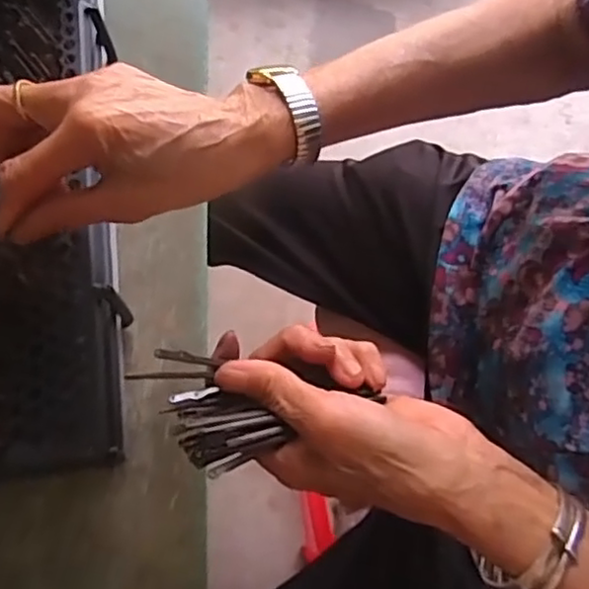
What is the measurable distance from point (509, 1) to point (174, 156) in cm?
23.3

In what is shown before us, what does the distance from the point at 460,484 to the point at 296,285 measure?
346 millimetres

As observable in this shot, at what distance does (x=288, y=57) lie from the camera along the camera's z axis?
4.113 ft

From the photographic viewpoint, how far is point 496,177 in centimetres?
53.5

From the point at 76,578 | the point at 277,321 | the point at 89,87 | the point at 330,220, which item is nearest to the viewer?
the point at 89,87

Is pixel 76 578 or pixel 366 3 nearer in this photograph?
pixel 76 578

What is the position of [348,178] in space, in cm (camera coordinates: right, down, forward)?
(4.7, -10.4, 57.5)

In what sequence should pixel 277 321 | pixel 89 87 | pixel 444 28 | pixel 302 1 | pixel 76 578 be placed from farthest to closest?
pixel 302 1 → pixel 277 321 → pixel 76 578 → pixel 444 28 → pixel 89 87

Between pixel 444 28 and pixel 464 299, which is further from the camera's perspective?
pixel 464 299

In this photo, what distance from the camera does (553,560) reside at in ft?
1.028

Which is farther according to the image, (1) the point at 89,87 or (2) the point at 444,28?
(2) the point at 444,28

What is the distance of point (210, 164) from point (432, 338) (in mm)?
264

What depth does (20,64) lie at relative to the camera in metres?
0.391

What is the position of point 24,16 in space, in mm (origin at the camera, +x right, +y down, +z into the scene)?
(-174, -178, 398)

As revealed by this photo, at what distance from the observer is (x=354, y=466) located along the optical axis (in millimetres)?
315

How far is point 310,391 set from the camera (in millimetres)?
327

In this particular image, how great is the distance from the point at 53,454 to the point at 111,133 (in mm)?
182

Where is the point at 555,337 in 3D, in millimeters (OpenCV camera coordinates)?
(156, 24, 406)

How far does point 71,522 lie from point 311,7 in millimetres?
1144

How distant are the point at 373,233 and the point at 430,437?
0.284 metres

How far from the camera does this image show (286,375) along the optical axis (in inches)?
13.23

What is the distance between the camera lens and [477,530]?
308mm

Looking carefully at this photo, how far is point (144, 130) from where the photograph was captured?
0.302 meters
